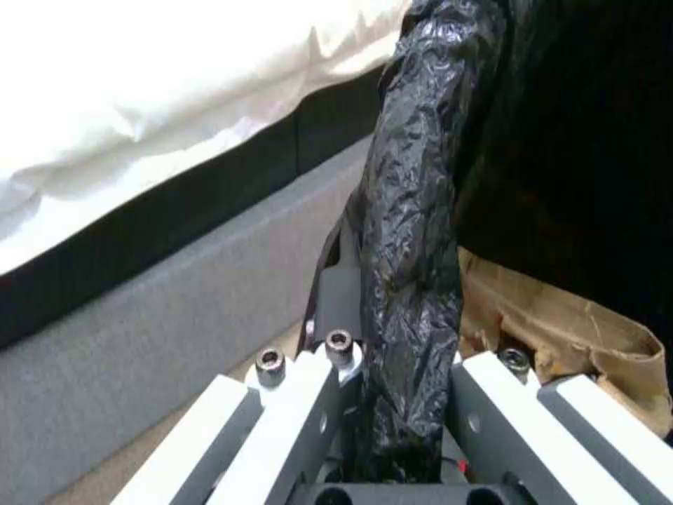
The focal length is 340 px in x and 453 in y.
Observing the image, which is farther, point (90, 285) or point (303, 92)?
point (303, 92)

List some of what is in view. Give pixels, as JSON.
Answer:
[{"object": "tan paper scrap", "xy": [561, 330]}, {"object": "black bag", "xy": [409, 231]}]

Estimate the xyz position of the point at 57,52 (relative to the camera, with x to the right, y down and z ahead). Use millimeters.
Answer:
(-194, -104, 234)

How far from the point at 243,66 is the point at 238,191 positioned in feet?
0.466

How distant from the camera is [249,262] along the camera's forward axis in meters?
0.494

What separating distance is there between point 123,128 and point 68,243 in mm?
112

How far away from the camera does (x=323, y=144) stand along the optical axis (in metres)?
0.572

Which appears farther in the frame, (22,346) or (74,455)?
(74,455)

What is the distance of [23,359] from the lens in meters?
0.337

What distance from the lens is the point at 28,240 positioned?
251 mm

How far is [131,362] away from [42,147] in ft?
0.791

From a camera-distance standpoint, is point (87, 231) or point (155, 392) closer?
point (87, 231)

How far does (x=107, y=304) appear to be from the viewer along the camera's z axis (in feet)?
1.230

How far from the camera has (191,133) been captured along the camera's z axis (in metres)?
0.347

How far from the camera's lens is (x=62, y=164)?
0.254 m

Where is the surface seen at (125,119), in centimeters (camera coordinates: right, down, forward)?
(-17.9, -8.5, 28.6)

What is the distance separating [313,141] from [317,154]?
25 mm

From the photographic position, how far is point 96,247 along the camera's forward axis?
34.6 centimetres
